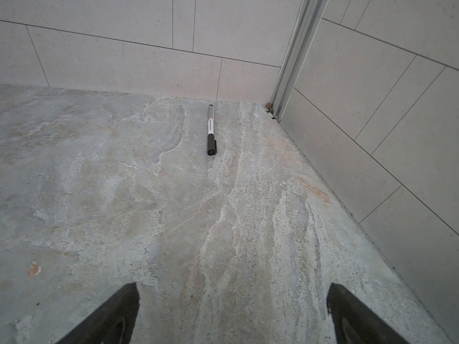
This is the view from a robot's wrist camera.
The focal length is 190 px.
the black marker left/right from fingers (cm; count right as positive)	-4.0
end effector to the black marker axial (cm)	22.9
